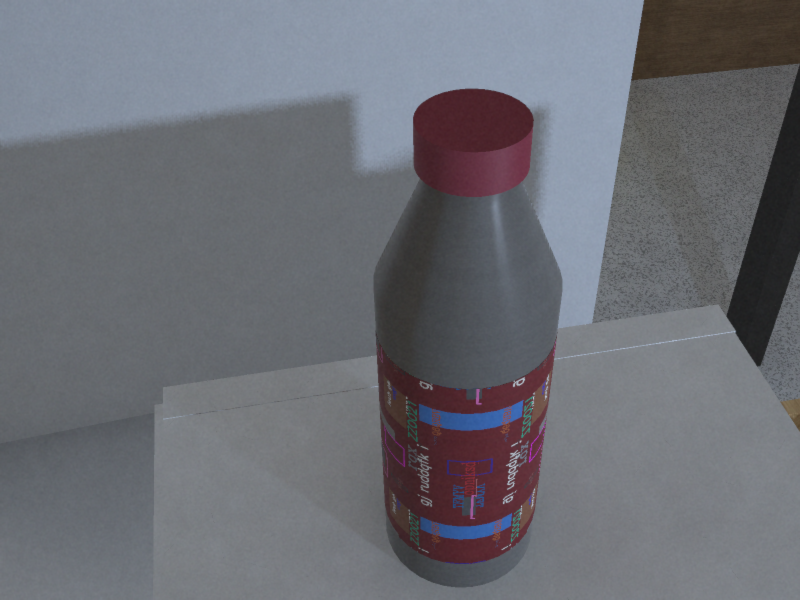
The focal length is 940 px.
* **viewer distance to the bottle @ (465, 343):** 24.8cm
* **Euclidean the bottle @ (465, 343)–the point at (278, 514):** 14.1cm
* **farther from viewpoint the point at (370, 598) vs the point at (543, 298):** the point at (370, 598)
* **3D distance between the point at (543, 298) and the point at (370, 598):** 13.7cm
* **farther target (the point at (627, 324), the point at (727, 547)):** the point at (627, 324)
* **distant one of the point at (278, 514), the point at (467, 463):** the point at (278, 514)
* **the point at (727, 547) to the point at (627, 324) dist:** 11.7cm
